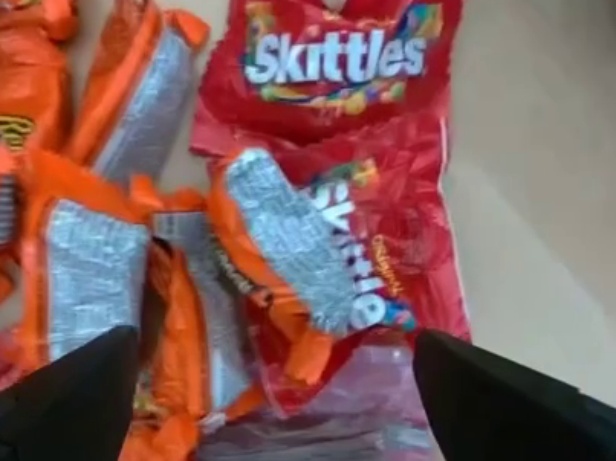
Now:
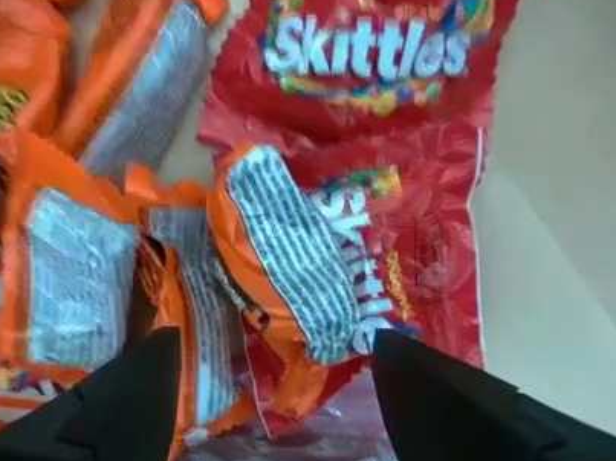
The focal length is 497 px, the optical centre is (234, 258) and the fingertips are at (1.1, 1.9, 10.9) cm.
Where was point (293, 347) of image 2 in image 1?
[297, 320]
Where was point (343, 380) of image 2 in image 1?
[344, 357]
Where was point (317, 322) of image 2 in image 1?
[316, 295]
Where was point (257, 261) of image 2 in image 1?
[257, 250]
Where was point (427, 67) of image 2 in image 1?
[390, 70]
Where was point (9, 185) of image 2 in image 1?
[26, 199]
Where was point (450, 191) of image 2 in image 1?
[421, 177]
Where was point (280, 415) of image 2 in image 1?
[289, 398]
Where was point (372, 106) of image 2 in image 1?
[344, 106]
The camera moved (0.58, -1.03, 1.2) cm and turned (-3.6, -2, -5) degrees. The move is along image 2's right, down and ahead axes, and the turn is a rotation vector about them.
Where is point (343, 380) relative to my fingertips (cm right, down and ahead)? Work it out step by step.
Match in image 1: (344, 357)
Lens distortion: small
With the camera's turn undone = (344, 357) rotated by (3.6, 2, 5) degrees = (353, 335)
Disparity in y = 335 - 380 = -45 px
Pixels from centre = 335 - 258 = 77 px
Depth = (focal length * move down - pixels from centre * move ahead) / disparity = (497 * (-1.03) - 77 * 1.2) / (-45) = (-511.91 - 92.4) / (-45) = -604.31 / (-45) = 13.4 cm
Right of the camera = (x - centre x) * depth / focal length = (343 - 234) * 13.4 / 497 = 2.9 cm
Down from the camera = (y - centre y) * depth / focal length = (380 - 258) * 13.4 / 497 = 3.3 cm
Offset = (right, down, depth) - fingertips = (2.9, 3.3, 13.4) - (1.1, 1.9, 10.9) = (1.8, 1.4, 2.5) cm
Would closing now pinch that exact spot? no
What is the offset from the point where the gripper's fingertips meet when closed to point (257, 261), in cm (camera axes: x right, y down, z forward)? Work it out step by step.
Match in image 1: (257, 250)
Lens distortion: small
With the camera's turn undone = (257, 250) rotated by (3.6, 2, 5) degrees = (276, 221)
Disparity in y = 221 - 261 = -40 px
Pixels from centre = 221 - 258 = -37 px
Depth = (focal length * move down - pixels from centre * move ahead) / disparity = (497 * (-1.03) - (-37) * 1.2) / (-40) = (-511.91 - (-44.4)) / (-40) = -467.51 / (-40) = 11.7 cm
Right of the camera = (x - centre x) * depth / focal length = (257 - 234) * 11.7 / 497 = 0.5 cm
Down from the camera = (y - centre y) * depth / focal length = (261 - 258) * 11.7 / 497 = 0.1 cm
Offset = (right, down, depth) - fingertips = (0.5, 0.1, 11.7) - (1.1, 1.9, 10.9) = (-0.6, -1.8, 0.8) cm
Would closing now pinch that exact spot? maybe
